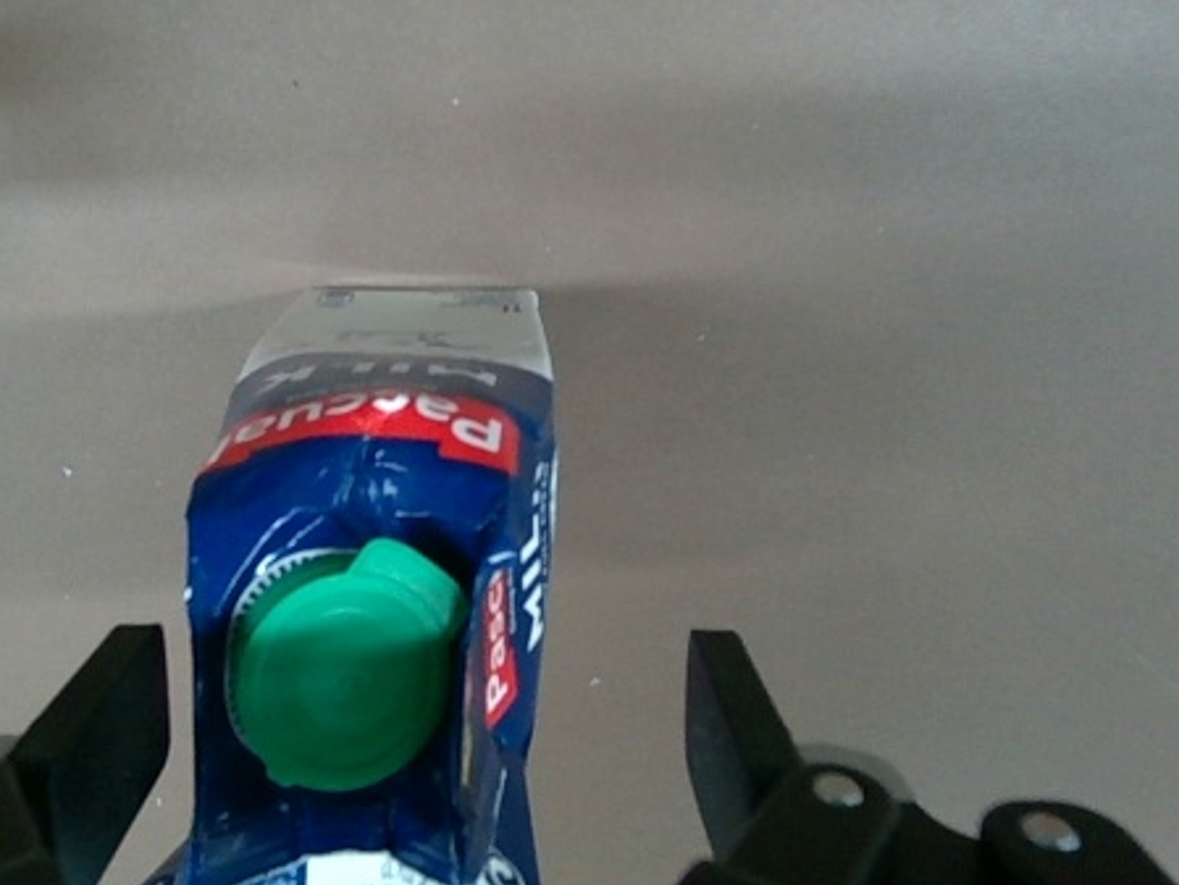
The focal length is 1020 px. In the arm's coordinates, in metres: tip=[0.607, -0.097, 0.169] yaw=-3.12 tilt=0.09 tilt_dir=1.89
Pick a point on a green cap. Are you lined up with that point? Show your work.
Green cap: at (342, 657)
Going straight down, the gripper lands at: (424, 700)
Error right in the image ≈ -0.011 m
Error up in the image ≈ 0.019 m
Image right, in the arm's axes = (cos(yaw), sin(yaw)) = (cos(-3.12), sin(-3.12)) = (-1.000, -0.022)
Image up, in the arm's axes = (-sin(yaw), cos(yaw)) = (0.022, -1.000)
Move = error right × image right + error up × image up = -0.011 × (-1.000, -0.022) + 0.019 × (0.022, -1.000) = (0.011, -0.019) m
Target = tip + move = (0.607, -0.097) + (0.011, -0.019) = (0.618, -0.116) m
Length of the move = √(0.011² + (-0.019)²) = 0.022 m
Lined up (within 0.02 m)? 0.022 ≥ 0.02, so no
